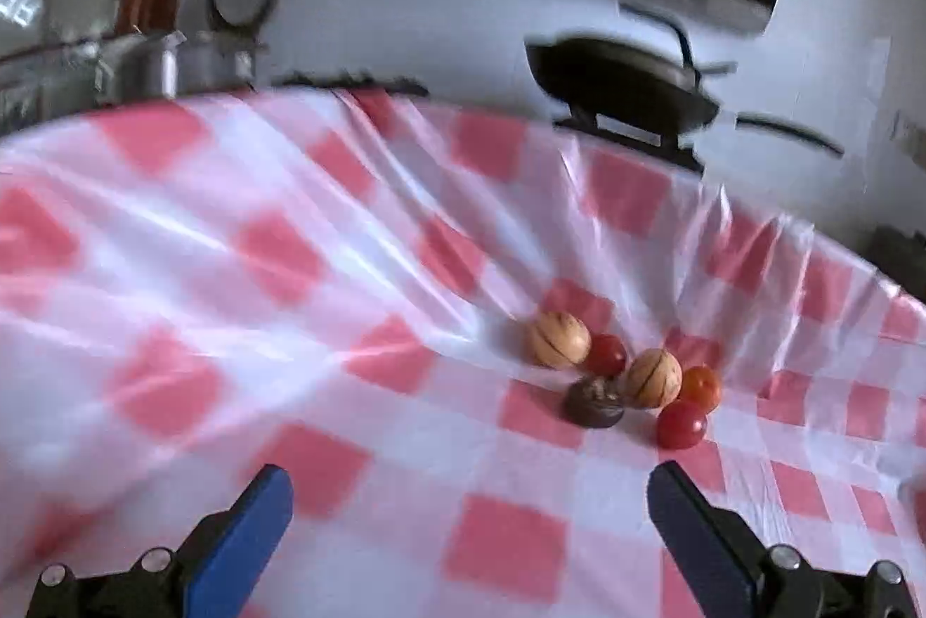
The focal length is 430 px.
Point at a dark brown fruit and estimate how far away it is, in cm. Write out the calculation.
Position in the image: (595, 403)
Opposite edges: (563, 402), (622, 402)
Size in the image = 622 - 563 = 59 px
Real size: about 4.1 cm
Depth = focal length * real size / size in the image = 430 * 4.1 / 59 = 29.9 cm
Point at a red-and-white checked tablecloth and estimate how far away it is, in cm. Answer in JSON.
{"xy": [509, 545], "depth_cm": 20.1}
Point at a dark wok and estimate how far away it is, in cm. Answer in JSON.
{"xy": [622, 81], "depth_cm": 45.0}
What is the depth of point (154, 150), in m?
0.163
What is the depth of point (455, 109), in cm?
30.5
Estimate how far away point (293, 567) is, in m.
0.166
